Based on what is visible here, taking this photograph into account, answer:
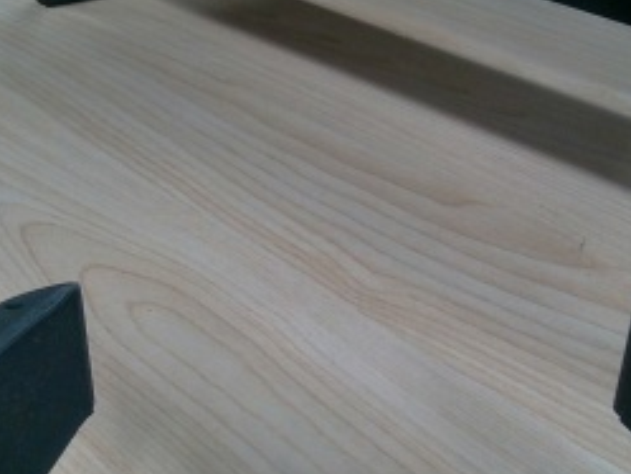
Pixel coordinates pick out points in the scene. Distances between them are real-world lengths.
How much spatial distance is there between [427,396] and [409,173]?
6.20 inches

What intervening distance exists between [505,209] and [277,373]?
0.178 meters

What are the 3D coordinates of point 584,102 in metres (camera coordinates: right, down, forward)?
(0.213, -0.106, 0.445)

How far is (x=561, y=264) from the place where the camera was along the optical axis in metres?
0.289

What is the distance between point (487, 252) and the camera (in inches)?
11.34

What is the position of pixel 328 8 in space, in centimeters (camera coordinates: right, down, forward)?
(1.2, -21.7, 53.6)

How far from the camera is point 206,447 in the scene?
18.6 cm

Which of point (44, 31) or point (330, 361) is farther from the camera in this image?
point (44, 31)

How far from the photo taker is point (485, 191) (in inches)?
13.06

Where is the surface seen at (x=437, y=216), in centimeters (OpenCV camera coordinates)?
(6.7, -1.1, 30.7)

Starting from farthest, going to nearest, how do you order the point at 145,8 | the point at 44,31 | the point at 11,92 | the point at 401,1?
the point at 401,1 > the point at 145,8 > the point at 44,31 > the point at 11,92

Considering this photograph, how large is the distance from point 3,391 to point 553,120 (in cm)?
42.2

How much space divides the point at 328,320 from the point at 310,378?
32 millimetres

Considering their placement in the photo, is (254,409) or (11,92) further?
(11,92)

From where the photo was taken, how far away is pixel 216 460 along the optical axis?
18.3cm

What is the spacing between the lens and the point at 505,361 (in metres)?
0.234

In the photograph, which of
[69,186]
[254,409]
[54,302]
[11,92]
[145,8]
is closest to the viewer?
[54,302]

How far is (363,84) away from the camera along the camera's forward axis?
0.419m

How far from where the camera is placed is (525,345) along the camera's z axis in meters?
0.243

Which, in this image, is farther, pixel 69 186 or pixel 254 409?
pixel 69 186

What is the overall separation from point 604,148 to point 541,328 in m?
0.199

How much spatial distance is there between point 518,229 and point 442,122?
4.48 inches

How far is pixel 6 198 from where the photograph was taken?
0.271 meters
